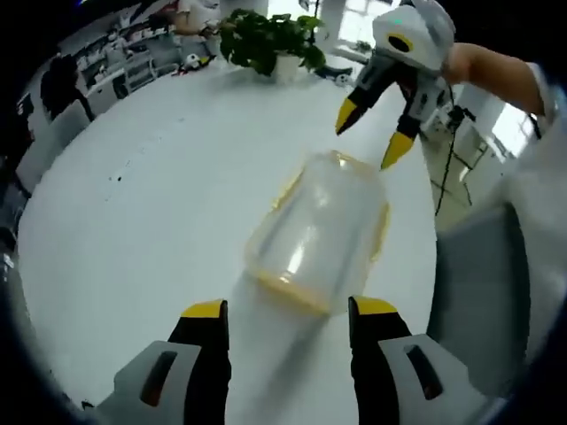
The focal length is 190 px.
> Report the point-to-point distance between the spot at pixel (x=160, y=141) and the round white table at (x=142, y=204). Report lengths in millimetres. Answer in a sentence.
The direct distance between the spot at pixel (x=160, y=141) and the round white table at (x=142, y=204) works out to 168 mm.
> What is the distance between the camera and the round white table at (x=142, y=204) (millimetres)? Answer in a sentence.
The distance between the lens and the round white table at (x=142, y=204) is 231 mm.
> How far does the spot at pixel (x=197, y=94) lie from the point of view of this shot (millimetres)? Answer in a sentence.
Seen from the camera, the spot at pixel (x=197, y=94) lies at a depth of 449 mm.
